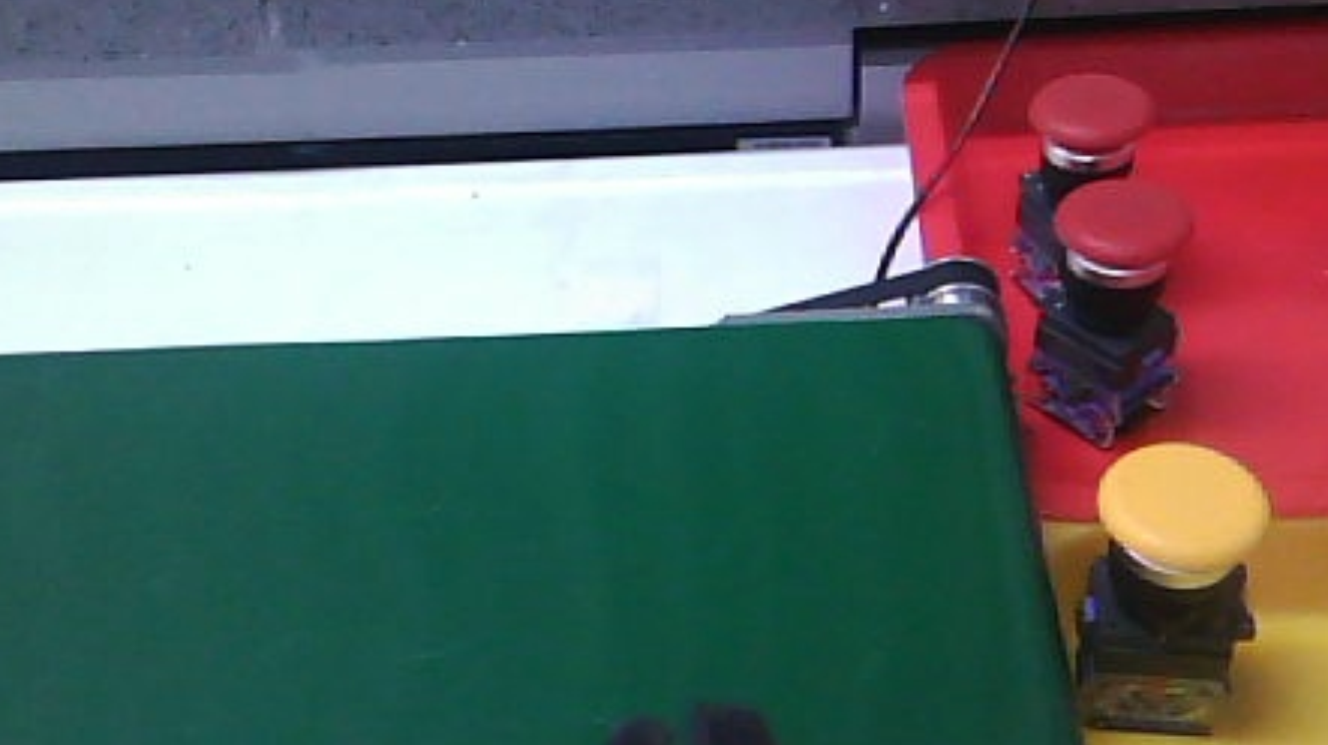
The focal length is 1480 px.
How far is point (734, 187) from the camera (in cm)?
58.4
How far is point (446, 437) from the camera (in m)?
0.388
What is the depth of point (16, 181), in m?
0.629
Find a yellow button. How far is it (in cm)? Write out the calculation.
Position in the image: (1188, 509)
Opposite edges: (1105, 470), (1253, 544)
Apparent size = sqrt((1253 - 1105)^2 + (544 - 470)^2) = 165 px
True size ≈ 3.7 cm
Depth = focal length * true size / apparent size = 1480 * 3.7 / 165 = 33.2 cm
